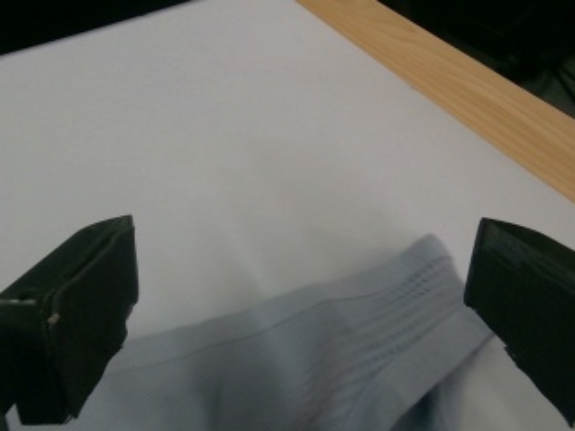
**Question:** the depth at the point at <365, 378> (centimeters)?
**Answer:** Roughly 15.4 centimeters.

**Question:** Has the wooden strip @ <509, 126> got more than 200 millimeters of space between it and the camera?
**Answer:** Yes.

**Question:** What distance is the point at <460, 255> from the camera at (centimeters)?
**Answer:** Roughly 20.0 centimeters.

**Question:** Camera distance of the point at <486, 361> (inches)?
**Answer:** Roughly 6.6 inches.

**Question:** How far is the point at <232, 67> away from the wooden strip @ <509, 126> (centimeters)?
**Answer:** Roughly 20.7 centimeters.

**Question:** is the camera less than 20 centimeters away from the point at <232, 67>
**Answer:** No.

